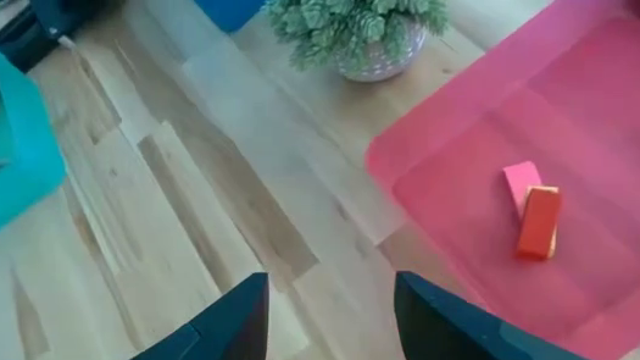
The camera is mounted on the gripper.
Compared with the left side of the image, does the right side show less or more of the pink eraser at (523, 176)? Format: JSON -> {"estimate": "more"}
Is the left half of the image free of the small red eraser at (544, 200)? Format: JSON -> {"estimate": "yes"}
